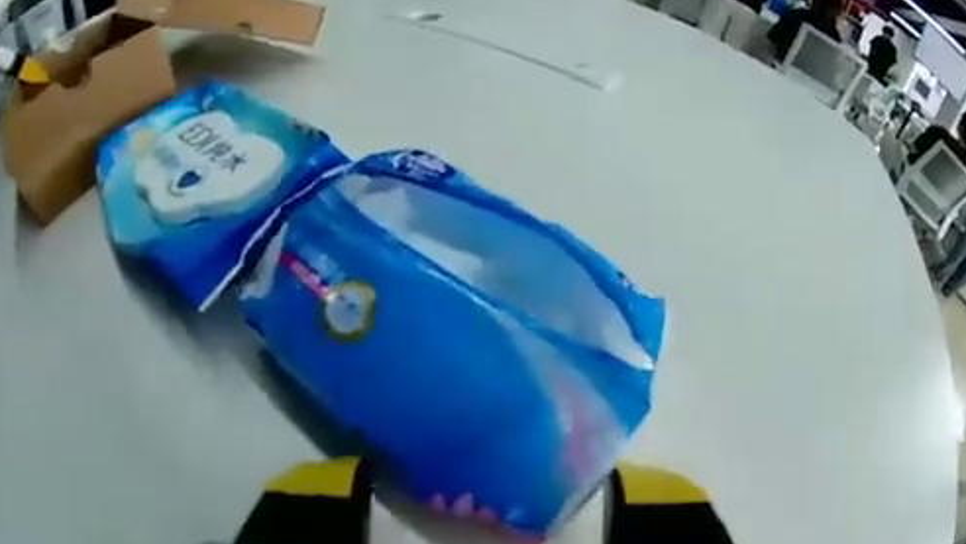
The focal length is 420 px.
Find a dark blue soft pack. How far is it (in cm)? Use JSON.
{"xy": [460, 334], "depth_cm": 10.4}
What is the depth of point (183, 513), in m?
0.10
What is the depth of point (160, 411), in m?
0.12
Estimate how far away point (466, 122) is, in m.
0.28
